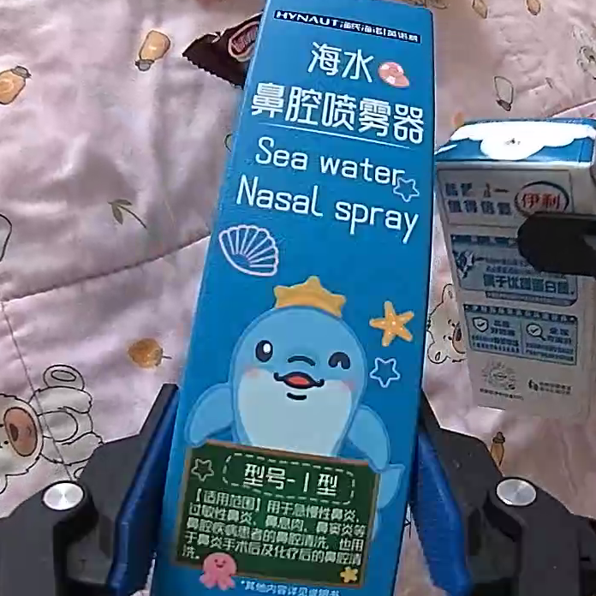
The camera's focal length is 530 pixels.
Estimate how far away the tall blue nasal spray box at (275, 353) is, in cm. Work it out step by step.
Real size ~ 4.5 cm
Edge pixels: (190, 341), (422, 374)
Size in the image = sqrt((422 - 190)**2 + (374 - 341)**2) = 234 px
Distance = focal length * real size / size in the image = 530 * 4.5 / 234 = 10.2 cm
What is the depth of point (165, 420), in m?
0.099
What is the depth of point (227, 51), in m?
0.217
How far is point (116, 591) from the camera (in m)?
0.063
